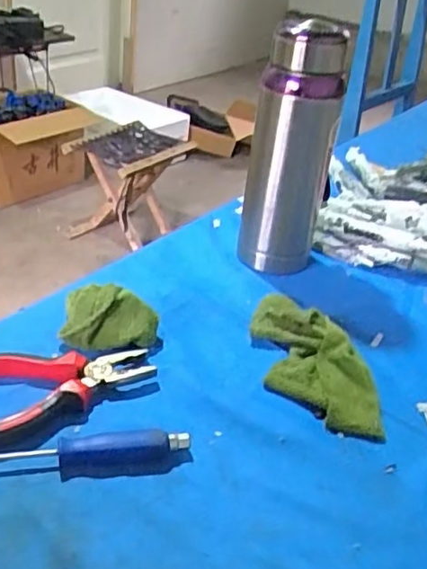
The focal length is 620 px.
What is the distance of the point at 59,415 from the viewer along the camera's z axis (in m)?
0.449

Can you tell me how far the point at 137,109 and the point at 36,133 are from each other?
2.476 ft

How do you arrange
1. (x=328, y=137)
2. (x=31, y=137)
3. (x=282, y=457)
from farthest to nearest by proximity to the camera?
(x=31, y=137)
(x=328, y=137)
(x=282, y=457)

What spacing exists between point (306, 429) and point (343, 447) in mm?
30

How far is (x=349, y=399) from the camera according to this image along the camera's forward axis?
1.628ft

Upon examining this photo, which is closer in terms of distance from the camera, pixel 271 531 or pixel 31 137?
pixel 271 531

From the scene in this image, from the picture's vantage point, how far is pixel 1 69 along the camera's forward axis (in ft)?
7.378

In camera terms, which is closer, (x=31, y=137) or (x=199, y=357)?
(x=199, y=357)

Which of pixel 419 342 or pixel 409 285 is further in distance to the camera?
pixel 409 285

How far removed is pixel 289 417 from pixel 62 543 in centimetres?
19.5

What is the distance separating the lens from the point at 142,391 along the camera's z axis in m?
0.489

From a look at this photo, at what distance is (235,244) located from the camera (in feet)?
2.291

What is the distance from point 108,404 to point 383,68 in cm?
147.9

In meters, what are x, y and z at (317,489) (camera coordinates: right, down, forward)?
(0.072, 0.141, 0.423)

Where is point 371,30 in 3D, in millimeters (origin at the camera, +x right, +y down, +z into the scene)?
(390, -627, 1564)

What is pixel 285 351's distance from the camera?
545mm

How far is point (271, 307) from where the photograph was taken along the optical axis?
575 millimetres

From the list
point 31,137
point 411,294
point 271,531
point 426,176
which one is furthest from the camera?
point 31,137

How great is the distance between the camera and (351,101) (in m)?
1.633

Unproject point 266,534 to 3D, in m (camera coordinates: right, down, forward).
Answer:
(0.034, 0.160, 0.393)

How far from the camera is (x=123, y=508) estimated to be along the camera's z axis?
1.306 feet

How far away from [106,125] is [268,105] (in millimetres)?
1539

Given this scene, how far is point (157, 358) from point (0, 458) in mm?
156
